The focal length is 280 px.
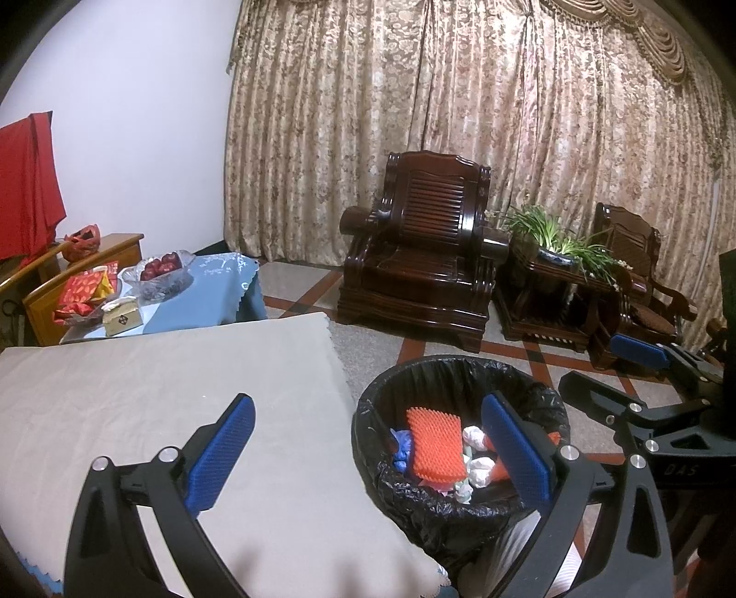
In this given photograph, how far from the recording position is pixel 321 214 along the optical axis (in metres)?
2.175

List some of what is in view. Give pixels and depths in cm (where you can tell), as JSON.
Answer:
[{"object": "glass fruit bowl", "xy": [162, 279]}, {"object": "potted plant", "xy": [552, 239], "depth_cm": 135.8}, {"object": "black liner", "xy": [460, 511], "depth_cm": 24.4}, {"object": "blue-clothed table", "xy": [207, 299], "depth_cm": 71.7}, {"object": "beige cloth", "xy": [161, 396], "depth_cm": 39.5}]

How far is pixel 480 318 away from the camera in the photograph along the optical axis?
132.4 centimetres

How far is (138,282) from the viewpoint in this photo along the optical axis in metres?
0.633

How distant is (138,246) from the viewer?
1147 millimetres

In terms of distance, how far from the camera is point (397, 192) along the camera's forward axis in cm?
174.7

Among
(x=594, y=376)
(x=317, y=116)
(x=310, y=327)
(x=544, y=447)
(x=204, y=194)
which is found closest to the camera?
(x=544, y=447)

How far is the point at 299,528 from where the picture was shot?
25.5 centimetres

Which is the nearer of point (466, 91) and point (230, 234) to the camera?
point (466, 91)

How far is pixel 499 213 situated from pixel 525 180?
0.320 meters

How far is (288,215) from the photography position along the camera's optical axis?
221.3 cm

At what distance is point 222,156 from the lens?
81.07 inches

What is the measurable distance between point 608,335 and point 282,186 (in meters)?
2.604

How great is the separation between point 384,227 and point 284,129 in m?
1.224

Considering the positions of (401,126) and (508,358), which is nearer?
(508,358)

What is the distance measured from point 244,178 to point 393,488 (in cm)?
258.6

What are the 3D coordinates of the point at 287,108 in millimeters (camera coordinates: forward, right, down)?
(1780, -652, -1667)

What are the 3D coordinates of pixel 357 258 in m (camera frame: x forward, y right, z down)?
(1.427, -0.052, -0.282)
